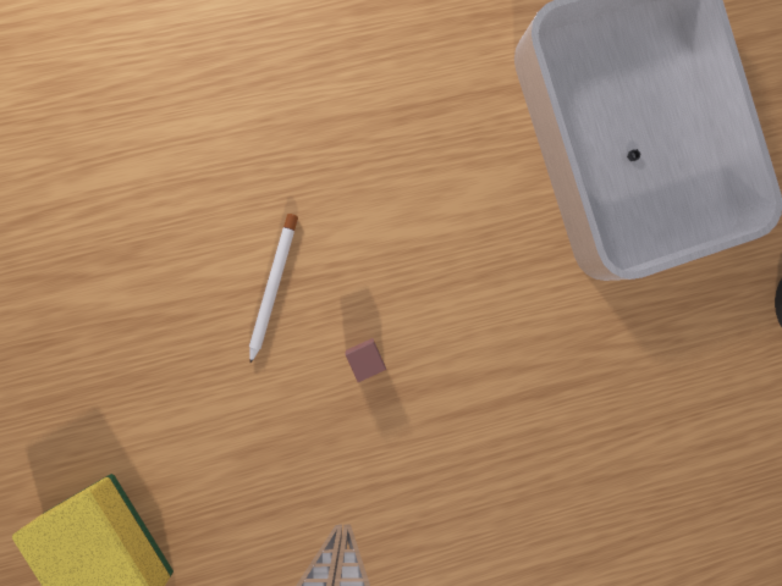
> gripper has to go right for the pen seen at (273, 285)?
No.
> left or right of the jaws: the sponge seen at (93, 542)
Left.
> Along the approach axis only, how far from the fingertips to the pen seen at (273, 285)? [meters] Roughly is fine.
0.20 meters.
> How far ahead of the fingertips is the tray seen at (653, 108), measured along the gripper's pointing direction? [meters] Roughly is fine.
0.23 meters.
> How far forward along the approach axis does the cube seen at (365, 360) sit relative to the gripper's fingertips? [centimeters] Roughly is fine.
19 centimeters.
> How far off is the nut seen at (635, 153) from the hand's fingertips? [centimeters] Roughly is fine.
41 centimeters.
